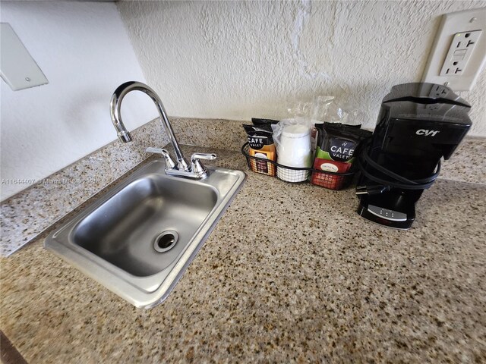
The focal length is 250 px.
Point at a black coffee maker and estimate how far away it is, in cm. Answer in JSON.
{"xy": [408, 149], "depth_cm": 37.0}
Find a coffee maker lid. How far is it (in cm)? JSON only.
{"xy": [424, 94], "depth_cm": 37.3}
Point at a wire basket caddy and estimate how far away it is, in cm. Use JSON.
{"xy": [298, 171], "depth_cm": 51.5}
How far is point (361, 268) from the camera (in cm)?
37.3
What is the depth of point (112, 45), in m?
0.603
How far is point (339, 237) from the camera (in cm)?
41.8
